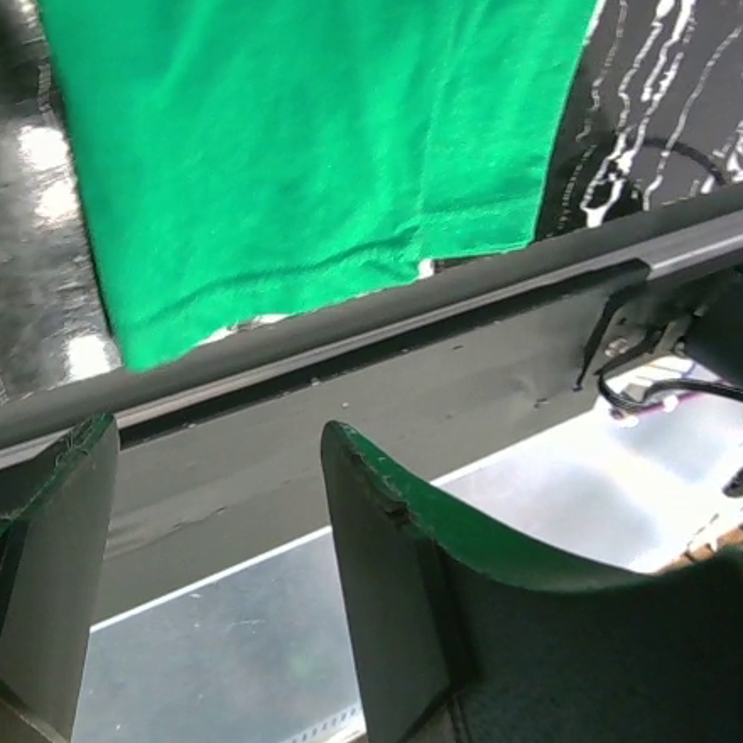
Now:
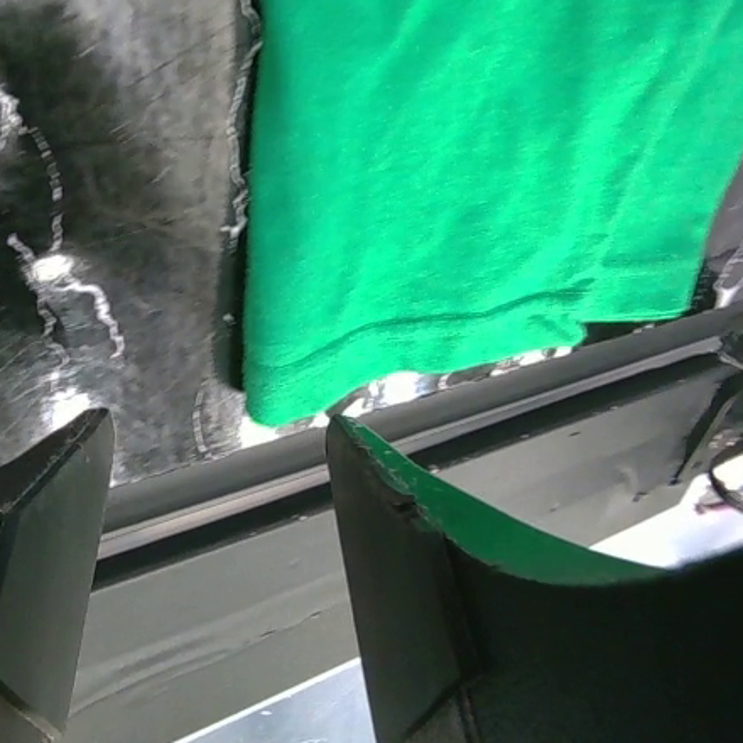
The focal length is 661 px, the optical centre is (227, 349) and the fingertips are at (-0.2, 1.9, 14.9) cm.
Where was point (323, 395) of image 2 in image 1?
[181, 341]
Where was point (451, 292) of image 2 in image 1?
[284, 251]
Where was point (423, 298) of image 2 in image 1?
[259, 257]
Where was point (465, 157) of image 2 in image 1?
[270, 143]
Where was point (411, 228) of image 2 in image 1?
[235, 204]
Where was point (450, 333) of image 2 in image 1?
[290, 283]
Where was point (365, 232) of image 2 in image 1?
[191, 212]
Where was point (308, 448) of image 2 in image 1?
[190, 370]
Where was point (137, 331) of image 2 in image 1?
out of view
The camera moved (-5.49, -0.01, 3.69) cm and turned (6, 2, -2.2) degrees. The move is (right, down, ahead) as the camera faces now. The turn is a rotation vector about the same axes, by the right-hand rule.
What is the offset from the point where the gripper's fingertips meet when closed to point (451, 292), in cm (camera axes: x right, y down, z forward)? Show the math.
In image 1: (284, 251)
Lens distortion: small
Corrected for the turn = (284, 251) rotated by (-6, -2, 2.2) degrees = (263, 323)
Disparity in x = 263 - 451 = -188 px
Pixels from centre = 263 - 227 = 36 px
Depth = (focal length · move right - pixels from centre · move ahead) / disparity = (661 · (-5.49) - 36 · 3.69) / (-188) = (-3628.89 - 132.84) / (-188) = -3761.73 / (-188) = 20.0 cm
Right of the camera = (x - centre x) · depth / focal length = (451 - 227) · 20.0 / 661 = 6.8 cm
Down from the camera = (y - centre y) · depth / focal length = (292 - 349) · 20.0 / 661 = -1.7 cm
From the fingertips = (right, down, depth) - fingertips = (6.8, -1.7, 20.0) - (-0.2, 1.9, 14.9) = (7.0, -3.6, 5.1) cm
Between the fingers? no
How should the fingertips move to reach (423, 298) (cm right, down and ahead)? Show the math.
In image 1: (259, 257)
Lens distortion: small
Corrected for the turn = (259, 257) rotated by (-6, -2, 2.2) degrees = (238, 328)
Disparity in x = 238 - 423 = -185 px
Pixels from centre = 238 - 227 = 11 px
Depth = (focal length · move right - pixels from centre · move ahead) / disparity = (661 · (-5.49) - 11 · 3.69) / (-185) = (-3628.89 - 40.59) / (-185) = -3669.48 / (-185) = 19.8 cm
Right of the camera = (x - centre x) · depth / focal length = (423 - 227) · 19.8 / 661 = 5.9 cm
Down from the camera = (y - centre y) · depth / focal length = (298 - 349) · 19.8 / 661 = -1.5 cm
From the fingertips = (right, down, depth) - fingertips = (5.9, -1.5, 19.8) - (-0.2, 1.9, 14.9) = (6.1, -3.4, 4.9) cm
Between the fingers? no
